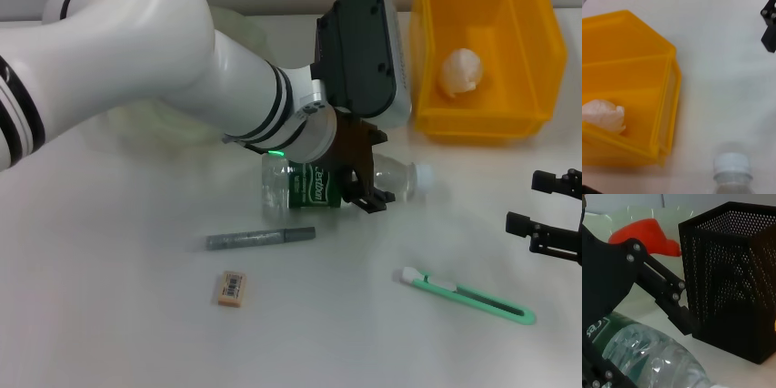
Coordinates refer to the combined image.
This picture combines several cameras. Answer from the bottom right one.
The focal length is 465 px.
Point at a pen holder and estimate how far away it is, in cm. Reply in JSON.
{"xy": [738, 274], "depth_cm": 35.7}
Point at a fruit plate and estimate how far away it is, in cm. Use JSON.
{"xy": [674, 214], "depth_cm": 62.0}
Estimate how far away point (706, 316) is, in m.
0.399
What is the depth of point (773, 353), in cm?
38.4
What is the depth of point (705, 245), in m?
0.373
